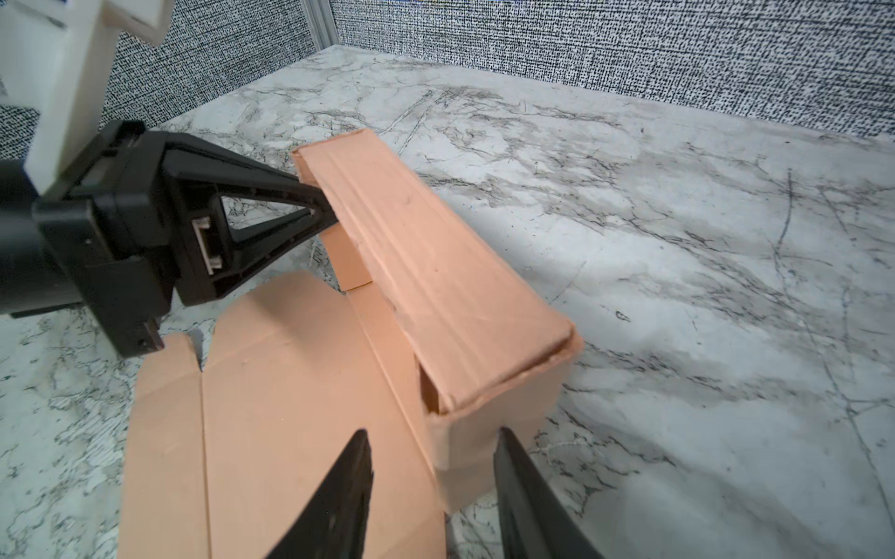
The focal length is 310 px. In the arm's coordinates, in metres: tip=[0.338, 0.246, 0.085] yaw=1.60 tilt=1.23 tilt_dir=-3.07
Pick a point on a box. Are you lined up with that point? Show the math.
Box: at (430, 356)
Where the gripper would land if lowered straight down: (430, 447)
Offset right in the picture ≈ 0.003 m
Offset up in the picture ≈ 0.014 m
Picture right, in the arm's axes = (cos(yaw), sin(yaw)) = (cos(1.60), sin(1.60)) = (-0.029, 1.000)
Picture up, in the arm's axes = (-sin(yaw), cos(yaw)) = (-1.000, -0.029)
Move = offset right × picture right + offset up × picture up = 0.003 × (-0.029, 1.000) + 0.014 × (-1.000, -0.029) = (-0.014, 0.003) m
Goal = tip + move = (0.338, 0.246) + (-0.014, 0.003) = (0.324, 0.249) m
Distance to move = √((-0.014)² + 0.003²) = 0.014 m
Lined up (within 0.02 m)? 0.014 < 0.02, so yes
